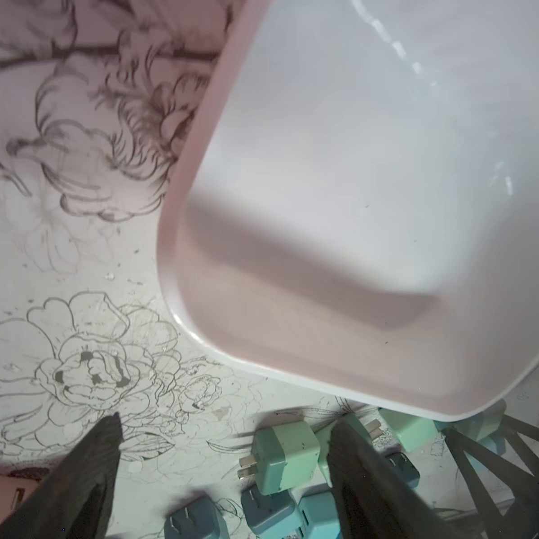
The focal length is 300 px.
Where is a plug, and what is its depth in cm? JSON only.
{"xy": [281, 463], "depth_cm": 22.0}
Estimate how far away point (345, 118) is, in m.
0.161
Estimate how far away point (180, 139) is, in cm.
14.3
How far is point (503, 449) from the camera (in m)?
0.325
